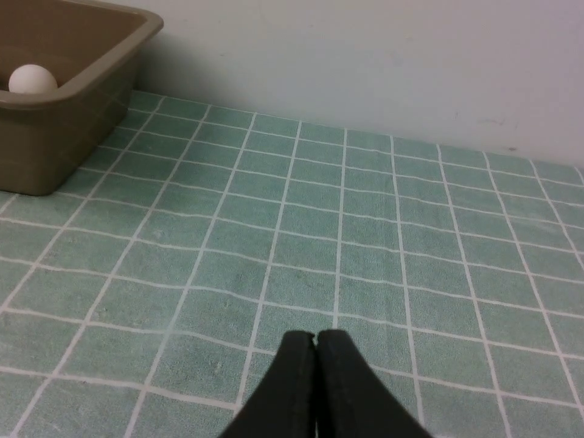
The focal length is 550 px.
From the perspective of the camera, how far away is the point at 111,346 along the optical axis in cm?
31.0

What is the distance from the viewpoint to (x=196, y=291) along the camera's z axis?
0.354 m

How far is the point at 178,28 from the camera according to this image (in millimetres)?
556

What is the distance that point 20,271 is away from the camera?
1.150ft

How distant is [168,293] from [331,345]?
0.259 meters

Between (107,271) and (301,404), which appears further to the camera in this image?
(107,271)

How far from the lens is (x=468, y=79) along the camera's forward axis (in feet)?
1.808

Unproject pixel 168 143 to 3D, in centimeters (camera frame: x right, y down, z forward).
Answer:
(-11.3, -6.9, 50.8)

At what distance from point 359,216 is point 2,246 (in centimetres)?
26.1

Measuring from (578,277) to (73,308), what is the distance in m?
0.361

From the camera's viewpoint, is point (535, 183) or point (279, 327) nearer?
point (279, 327)

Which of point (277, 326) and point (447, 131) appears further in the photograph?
point (447, 131)

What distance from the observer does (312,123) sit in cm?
58.5

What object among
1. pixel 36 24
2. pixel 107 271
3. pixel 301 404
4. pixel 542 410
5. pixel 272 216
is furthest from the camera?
pixel 36 24

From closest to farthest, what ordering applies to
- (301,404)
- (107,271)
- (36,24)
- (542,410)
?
(301,404) < (542,410) < (107,271) < (36,24)

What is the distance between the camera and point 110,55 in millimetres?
431

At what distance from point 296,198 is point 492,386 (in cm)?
21.5

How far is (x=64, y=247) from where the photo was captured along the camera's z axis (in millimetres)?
374

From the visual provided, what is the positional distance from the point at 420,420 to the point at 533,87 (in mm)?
388

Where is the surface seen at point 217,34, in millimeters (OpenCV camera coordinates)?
(-74, -183, 554)

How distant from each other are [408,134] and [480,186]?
107mm

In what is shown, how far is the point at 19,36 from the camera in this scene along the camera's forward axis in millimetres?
530

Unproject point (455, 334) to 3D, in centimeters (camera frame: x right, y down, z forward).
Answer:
(10.5, 7.4, 35.2)
